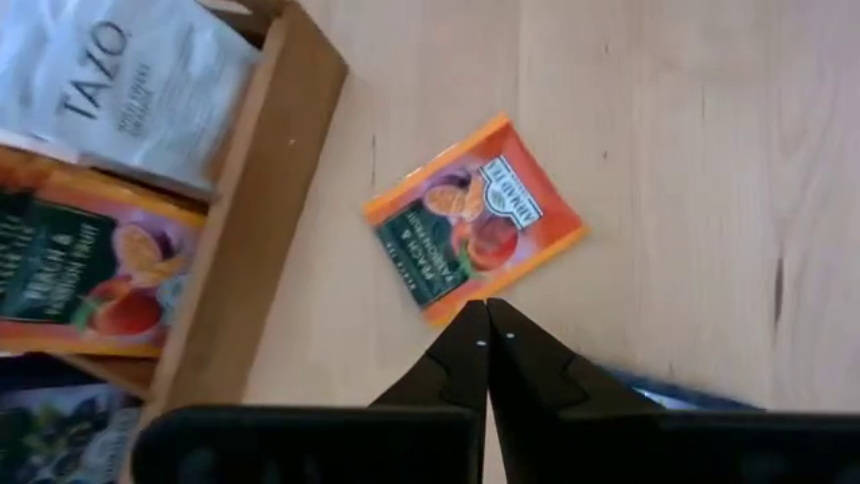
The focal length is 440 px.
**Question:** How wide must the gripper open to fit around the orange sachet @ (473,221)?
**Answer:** About 0.074 metres, judging by the image.

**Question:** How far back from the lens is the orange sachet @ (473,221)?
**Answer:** 0.184 metres from the camera.

